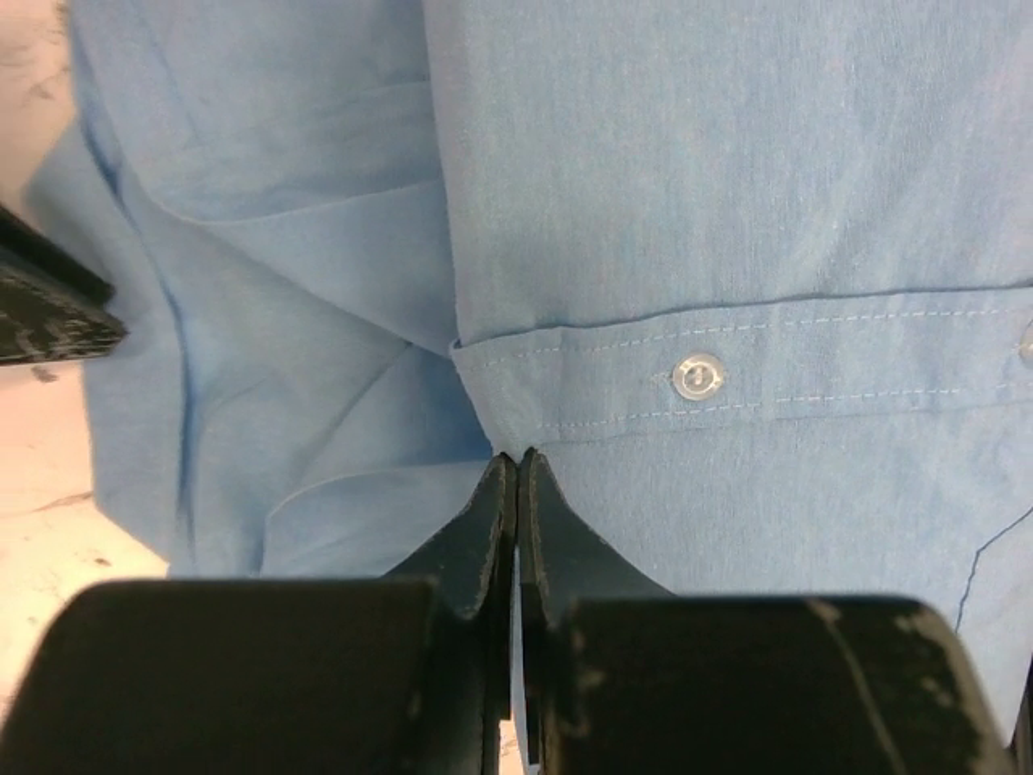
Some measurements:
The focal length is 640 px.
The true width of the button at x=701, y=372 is 13 millimetres.
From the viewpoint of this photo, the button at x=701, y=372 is 160 millimetres away.
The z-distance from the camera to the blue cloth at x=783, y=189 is 151 millimetres.
